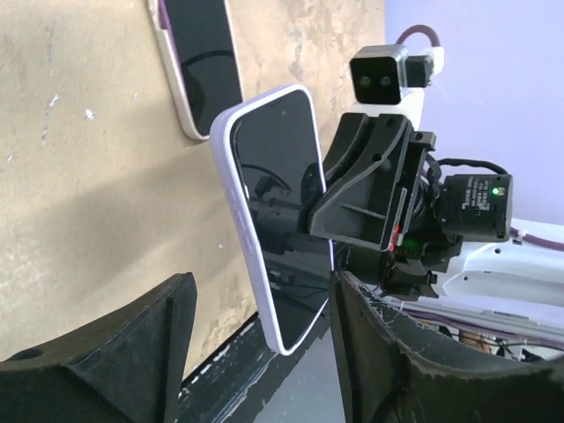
When you look at this photo, can you tell me which of the two, point (40, 315) or point (485, 187), is positioned farther away from the camera that took it?

Point (485, 187).

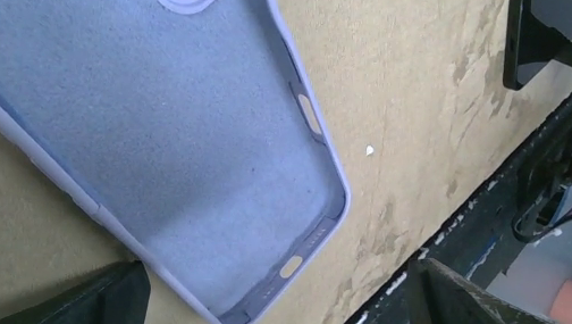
When you look at this photo, can you tell me which of the two, point (235, 196) or point (420, 149), is positioned farther away from the camera that took it?

Point (420, 149).

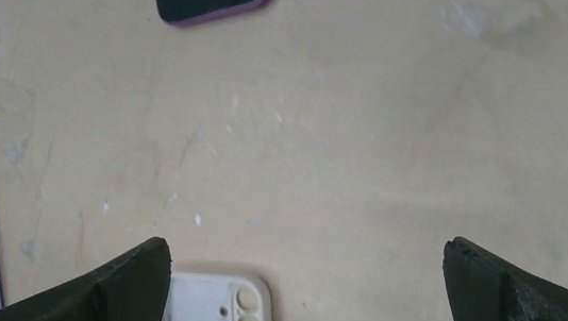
When you look at this photo, can you tell me which of the two, point (518, 260) or point (315, 14), is positioned farther away from the camera that took it?

Point (315, 14).

